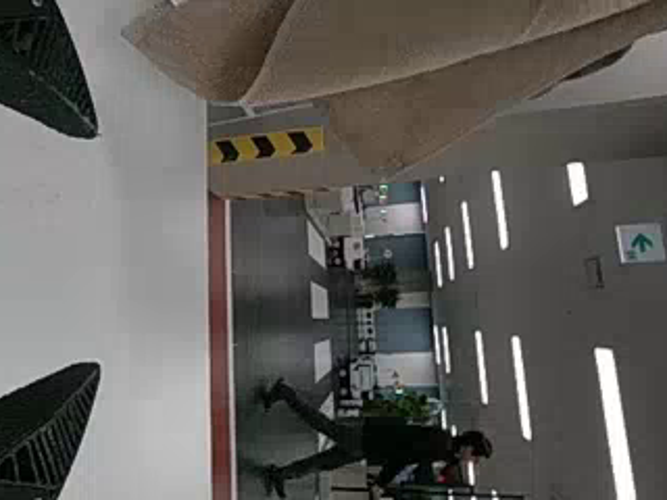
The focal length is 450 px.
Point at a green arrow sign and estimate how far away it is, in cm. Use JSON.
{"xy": [643, 244], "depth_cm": 262.6}
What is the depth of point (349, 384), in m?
9.258
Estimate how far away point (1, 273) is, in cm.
26.8
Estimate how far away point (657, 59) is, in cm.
190.0
